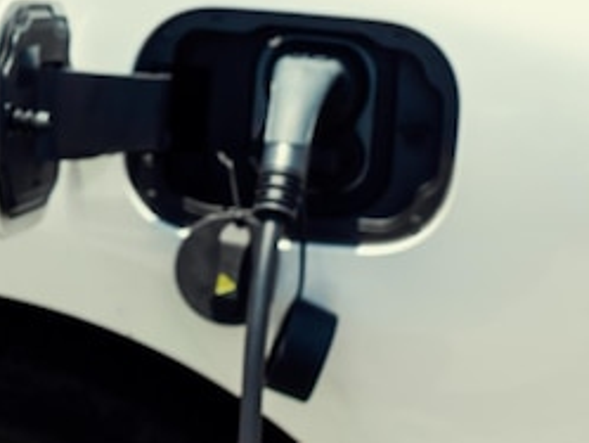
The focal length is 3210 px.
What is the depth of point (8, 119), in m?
2.15
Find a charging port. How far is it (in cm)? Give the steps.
Location: (348, 140)
Edges: (138, 72), (455, 140)
Span in the image = sqrt((455 - 138)^2 + (140 - 72)^2) = 324 px
Physical span ≈ 21.8 cm
Distance = focal length * physical span / span in the image = 3210 * 21.8 / 324 = 216.0 cm
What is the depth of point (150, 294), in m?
2.19
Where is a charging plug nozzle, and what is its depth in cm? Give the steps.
Location: (292, 126)
Edges: (270, 212), (311, 55)
Span in the image = sqrt((311 - 270)^2 + (212 - 55)^2) = 162 px
Physical span ≈ 10.6 cm
Distance = focal length * physical span / span in the image = 3210 * 10.6 / 162 = 210.0 cm
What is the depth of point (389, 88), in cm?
213.7
